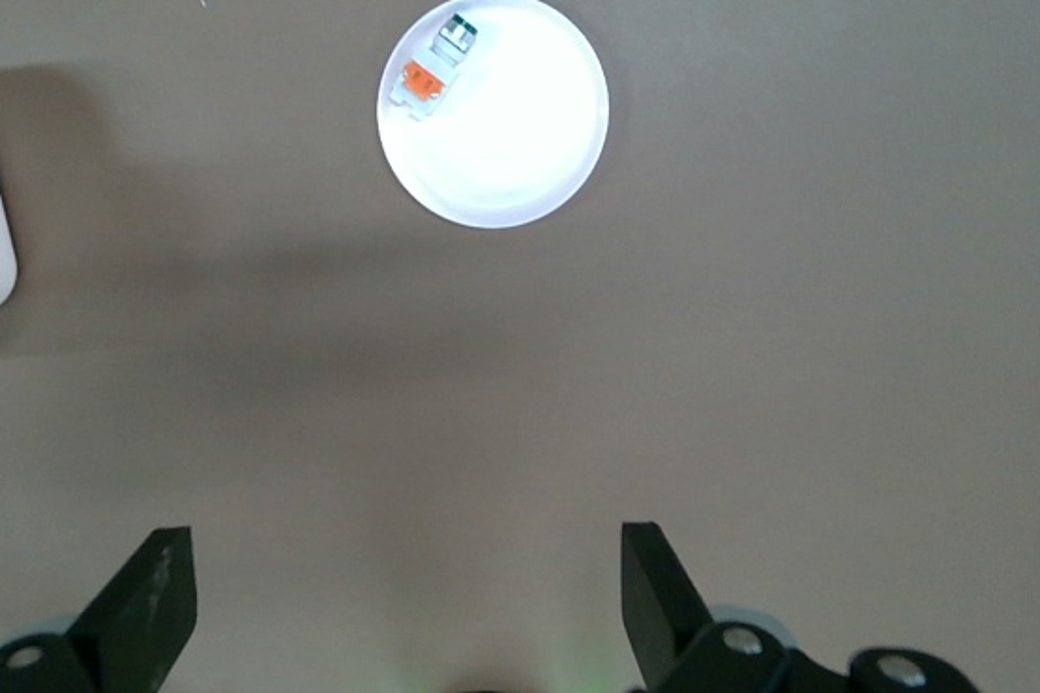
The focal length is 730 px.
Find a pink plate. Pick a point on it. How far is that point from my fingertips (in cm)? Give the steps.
Where the fingertips would meet: at (408, 538), depth ≈ 16.4 cm
Pink plate: at (508, 150), depth ≈ 59.8 cm
Ahead = object depth − fingertip depth = 59.8 − 16.4 = 43.4 cm
Right of the fingertips ≈ 5.4 cm
Down from the fingertips ≈ -16.2 cm
Straight-line distance = √(ahead² + right² + down²) = √(43.4² + 5.4² + (-16.2)²) = 46.6 cm
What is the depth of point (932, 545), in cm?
63.3
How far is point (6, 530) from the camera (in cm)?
73.2
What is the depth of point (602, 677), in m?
0.695
